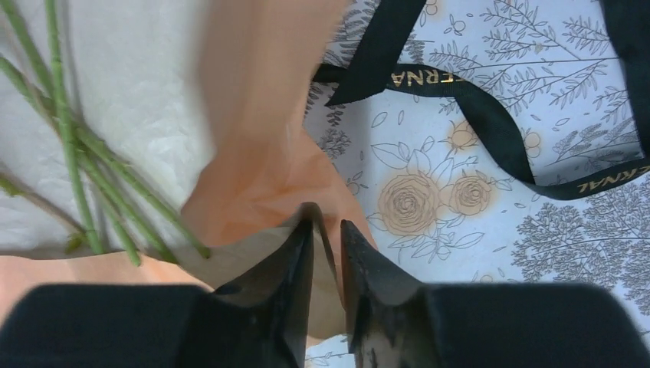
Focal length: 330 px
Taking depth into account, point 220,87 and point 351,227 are 120mm apart.
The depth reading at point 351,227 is 134mm.
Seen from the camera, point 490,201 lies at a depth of 215mm.
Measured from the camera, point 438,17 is 195mm away.
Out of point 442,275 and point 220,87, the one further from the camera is point 442,275.
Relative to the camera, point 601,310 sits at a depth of 33mm.
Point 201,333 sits 32mm from the camera.
